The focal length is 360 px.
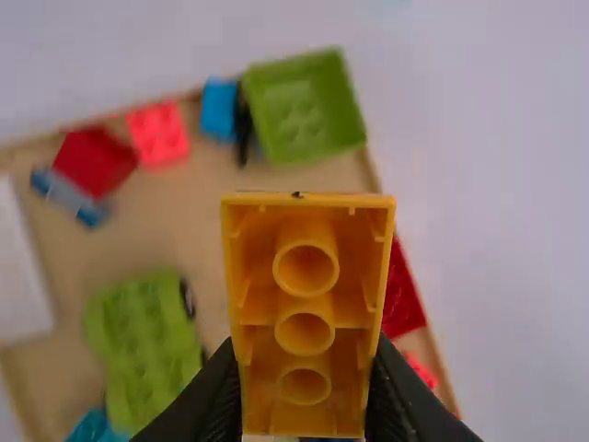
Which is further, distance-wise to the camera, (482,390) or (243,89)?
(482,390)

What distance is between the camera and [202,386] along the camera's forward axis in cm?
6.6

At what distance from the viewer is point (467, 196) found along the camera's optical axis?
0.288 metres

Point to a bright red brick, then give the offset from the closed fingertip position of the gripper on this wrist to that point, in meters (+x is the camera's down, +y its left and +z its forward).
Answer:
(158,133), offset (-0.092, 0.091, 0.131)

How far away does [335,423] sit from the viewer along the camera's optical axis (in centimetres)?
8.8

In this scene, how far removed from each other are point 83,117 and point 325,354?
24.1 cm

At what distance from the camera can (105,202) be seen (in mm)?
236

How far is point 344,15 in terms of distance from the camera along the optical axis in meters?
0.274

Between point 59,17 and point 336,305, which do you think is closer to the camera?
point 336,305

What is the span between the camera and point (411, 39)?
0.927 ft

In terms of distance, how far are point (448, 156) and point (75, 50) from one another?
282mm

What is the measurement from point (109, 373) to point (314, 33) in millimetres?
270

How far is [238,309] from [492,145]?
0.287 metres

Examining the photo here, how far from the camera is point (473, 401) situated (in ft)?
0.941

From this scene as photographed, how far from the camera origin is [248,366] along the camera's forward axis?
3.35 inches

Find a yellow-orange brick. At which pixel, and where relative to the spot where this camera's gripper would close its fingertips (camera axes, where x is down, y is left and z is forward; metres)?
[309, 368], offset (-0.001, -0.001, -0.011)

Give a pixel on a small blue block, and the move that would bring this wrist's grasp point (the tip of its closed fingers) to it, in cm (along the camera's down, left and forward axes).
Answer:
(218, 109), offset (-10.6, 5.3, 12.8)

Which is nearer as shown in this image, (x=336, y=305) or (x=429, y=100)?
(x=336, y=305)

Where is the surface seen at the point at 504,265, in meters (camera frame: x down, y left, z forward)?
(0.034, -0.166, 0.293)

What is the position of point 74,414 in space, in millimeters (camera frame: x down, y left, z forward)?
(124, 149, 233)
